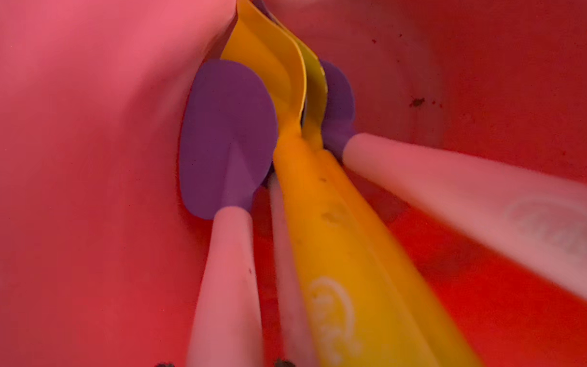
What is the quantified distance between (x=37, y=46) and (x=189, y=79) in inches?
2.81

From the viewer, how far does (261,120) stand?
0.426 feet

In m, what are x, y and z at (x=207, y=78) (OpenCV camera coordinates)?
(-0.039, -0.044, 0.143)

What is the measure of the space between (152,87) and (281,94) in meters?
0.054

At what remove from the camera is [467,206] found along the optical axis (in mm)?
102

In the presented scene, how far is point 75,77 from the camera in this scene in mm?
93

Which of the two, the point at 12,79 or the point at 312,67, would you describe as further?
the point at 312,67

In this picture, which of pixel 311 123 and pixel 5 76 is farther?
pixel 311 123

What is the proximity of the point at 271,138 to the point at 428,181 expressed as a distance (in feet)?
0.177

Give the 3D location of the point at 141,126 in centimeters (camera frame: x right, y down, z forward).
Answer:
(-6.6, -2.3, 13.0)

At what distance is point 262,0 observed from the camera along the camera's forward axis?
5.93 inches

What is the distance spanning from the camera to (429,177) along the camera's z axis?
0.110m

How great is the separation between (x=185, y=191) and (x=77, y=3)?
81 millimetres

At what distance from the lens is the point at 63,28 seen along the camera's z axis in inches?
3.27

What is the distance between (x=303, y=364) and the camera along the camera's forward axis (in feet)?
0.273

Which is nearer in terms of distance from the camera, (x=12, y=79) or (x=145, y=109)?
(x=12, y=79)

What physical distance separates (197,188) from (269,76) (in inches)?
2.14

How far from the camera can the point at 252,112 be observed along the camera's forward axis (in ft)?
0.431

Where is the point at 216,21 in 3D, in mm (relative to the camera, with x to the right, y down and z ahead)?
(-35, -67, 140)

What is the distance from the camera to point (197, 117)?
14.4 centimetres

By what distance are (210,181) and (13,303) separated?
81mm
